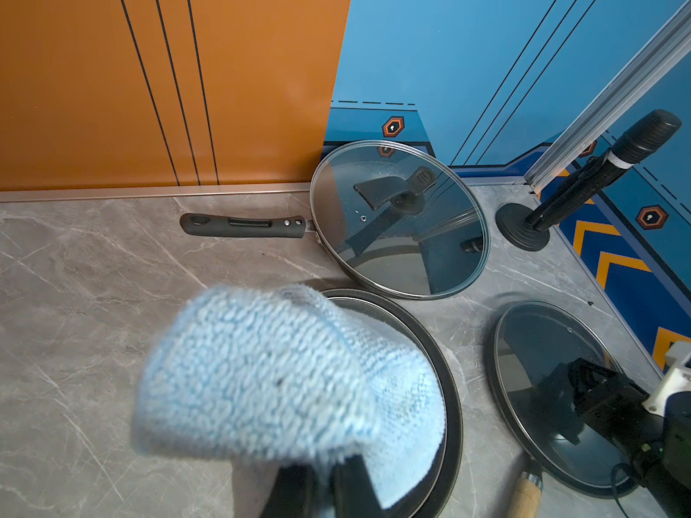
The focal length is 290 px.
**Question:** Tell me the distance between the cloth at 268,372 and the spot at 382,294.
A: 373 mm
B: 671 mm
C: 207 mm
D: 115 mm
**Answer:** A: 373 mm

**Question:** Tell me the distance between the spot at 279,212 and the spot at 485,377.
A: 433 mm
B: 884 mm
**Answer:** A: 433 mm

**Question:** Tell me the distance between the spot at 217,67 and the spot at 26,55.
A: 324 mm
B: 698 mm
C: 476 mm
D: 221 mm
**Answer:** D: 221 mm

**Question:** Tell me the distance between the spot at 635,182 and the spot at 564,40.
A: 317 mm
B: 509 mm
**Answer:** A: 317 mm

